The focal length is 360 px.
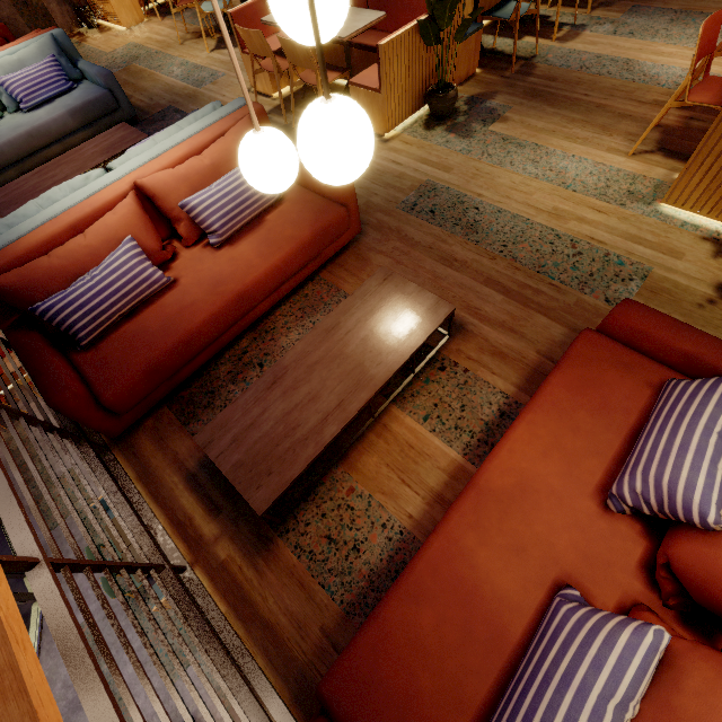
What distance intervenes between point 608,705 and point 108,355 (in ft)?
8.76

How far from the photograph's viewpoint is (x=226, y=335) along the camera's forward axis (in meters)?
2.50

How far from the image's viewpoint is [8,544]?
7.18 m

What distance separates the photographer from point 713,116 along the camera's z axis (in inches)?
134

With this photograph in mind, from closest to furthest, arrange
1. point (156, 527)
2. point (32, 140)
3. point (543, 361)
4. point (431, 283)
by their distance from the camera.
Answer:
point (156, 527) → point (543, 361) → point (431, 283) → point (32, 140)

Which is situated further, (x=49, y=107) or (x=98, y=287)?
(x=49, y=107)

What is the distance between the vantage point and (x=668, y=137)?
333cm

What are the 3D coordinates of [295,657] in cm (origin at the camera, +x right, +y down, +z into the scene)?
(-31, 139, 170)

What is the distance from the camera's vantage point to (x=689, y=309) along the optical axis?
2387 mm

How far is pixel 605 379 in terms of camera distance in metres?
1.73

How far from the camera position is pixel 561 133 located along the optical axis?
3.55 meters

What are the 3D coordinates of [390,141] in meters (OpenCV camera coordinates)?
(0.32, -2.34, 3.85)

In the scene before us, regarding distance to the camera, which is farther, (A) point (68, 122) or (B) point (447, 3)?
(A) point (68, 122)

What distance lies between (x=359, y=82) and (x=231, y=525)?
416 cm

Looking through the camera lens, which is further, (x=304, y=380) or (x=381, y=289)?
(x=381, y=289)

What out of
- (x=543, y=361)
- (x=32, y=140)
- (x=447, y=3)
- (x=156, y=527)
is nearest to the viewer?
(x=156, y=527)

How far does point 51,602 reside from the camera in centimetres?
110

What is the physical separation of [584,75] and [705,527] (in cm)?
496

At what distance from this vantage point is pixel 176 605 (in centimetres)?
160

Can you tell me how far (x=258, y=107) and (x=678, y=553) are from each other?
3525mm

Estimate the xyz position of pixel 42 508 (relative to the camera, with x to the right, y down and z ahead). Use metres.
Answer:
(-6.78, 3.13, 7.68)

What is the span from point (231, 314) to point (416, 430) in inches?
55.3

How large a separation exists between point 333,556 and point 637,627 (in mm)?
1304
